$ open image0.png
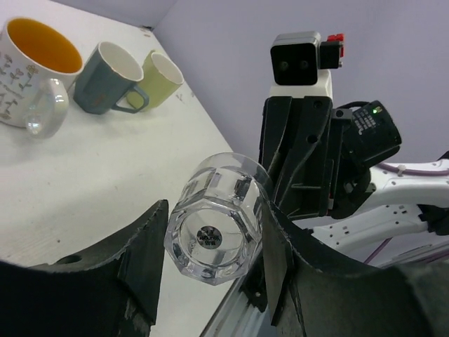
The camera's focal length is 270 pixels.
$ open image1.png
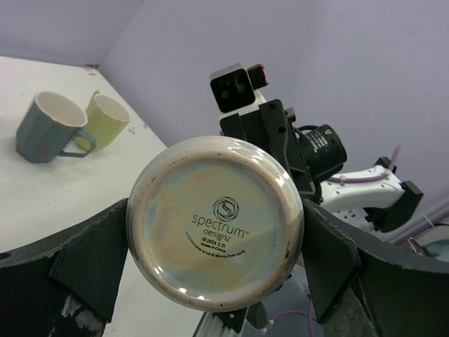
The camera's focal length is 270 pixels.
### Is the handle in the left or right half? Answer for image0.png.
Left.

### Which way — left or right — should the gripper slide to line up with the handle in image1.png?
Left.

